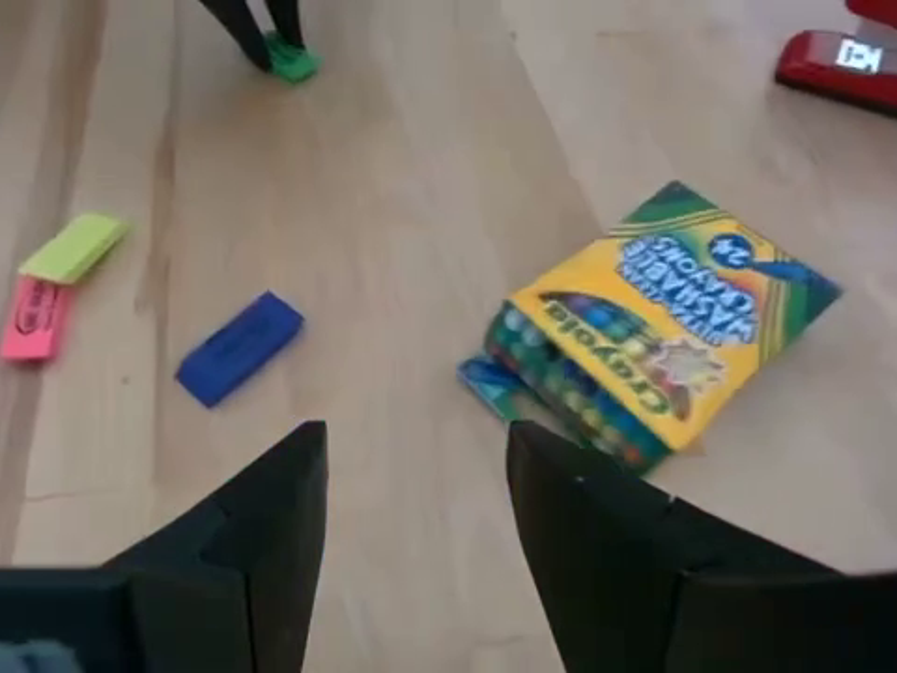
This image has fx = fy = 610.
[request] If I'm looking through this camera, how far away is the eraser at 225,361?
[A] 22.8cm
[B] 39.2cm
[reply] [A]
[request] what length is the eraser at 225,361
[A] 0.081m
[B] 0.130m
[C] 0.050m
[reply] [C]
